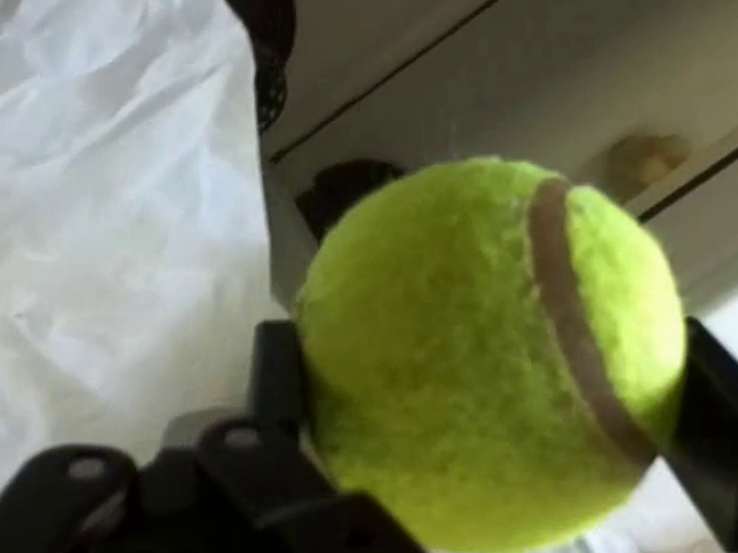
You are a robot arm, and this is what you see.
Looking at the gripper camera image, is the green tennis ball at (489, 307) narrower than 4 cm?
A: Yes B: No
B: No
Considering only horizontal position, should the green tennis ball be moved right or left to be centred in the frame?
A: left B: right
A: left
